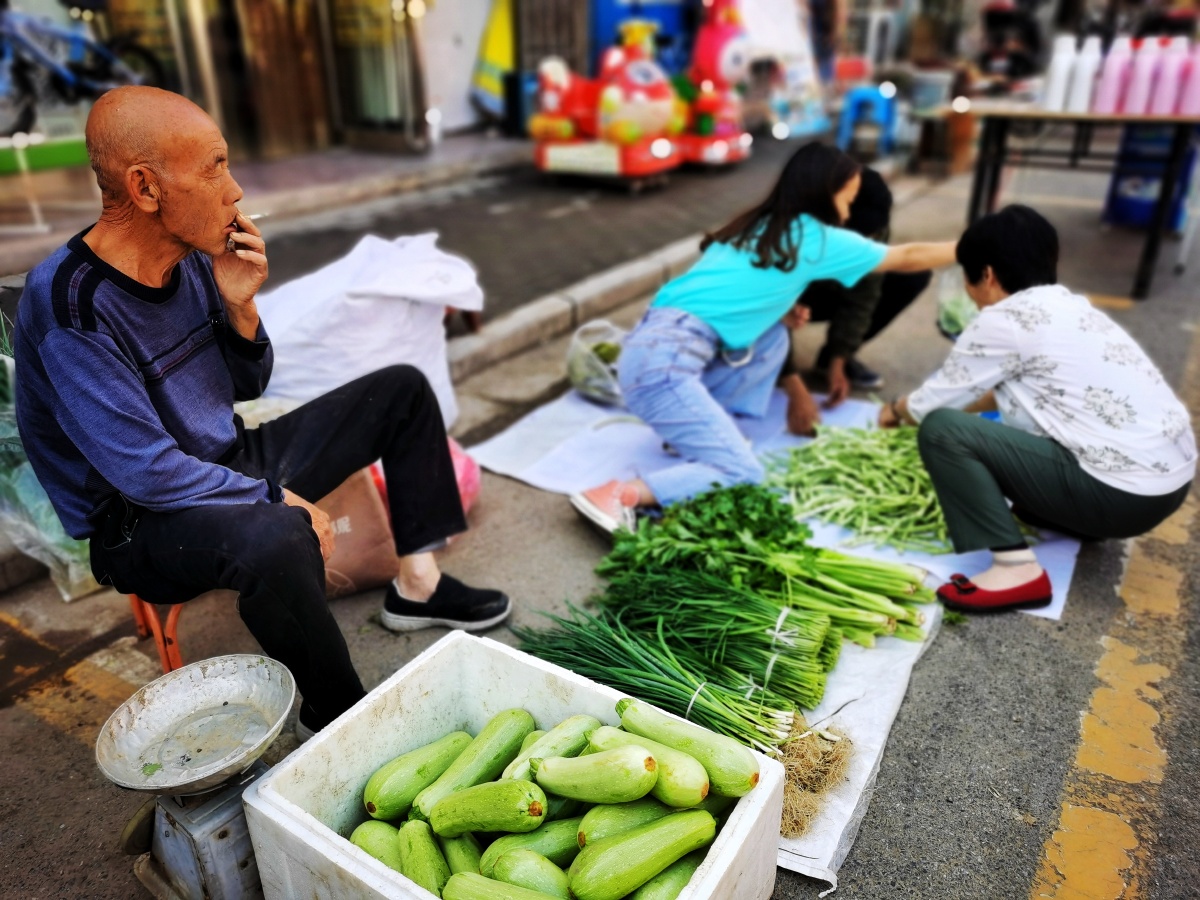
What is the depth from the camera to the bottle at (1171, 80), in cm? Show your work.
Edge pixels: (1179, 36), (1161, 115)
Real size across the view ≈ 32.6 cm
Size in pixels = √((1179 − 1161)² + (115 − 36)²) = 81 px
Focal length ≈ 940 px
Distance = focal length × real size ÷ size in pixels = 940 × 32.6 ÷ 81 = 378.3 cm
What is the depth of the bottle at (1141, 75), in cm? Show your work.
Edge pixels: (1151, 36), (1132, 114)
Real size across the view ≈ 32.1 cm
Size in pixels = √((1151 − 1132)² + (114 − 36)²) = 80 px
Distance = focal length × real size ÷ size in pixels = 940 × 32.1 ÷ 80 = 377.2 cm
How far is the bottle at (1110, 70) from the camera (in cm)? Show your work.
Edge pixels: (1123, 36), (1102, 114)
Real size across the view ≈ 32.1 cm
Size in pixels = √((1123 − 1102)² + (114 − 36)²) = 81 px
Distance = focal length × real size ÷ size in pixels = 940 × 32.1 ÷ 81 = 372.5 cm
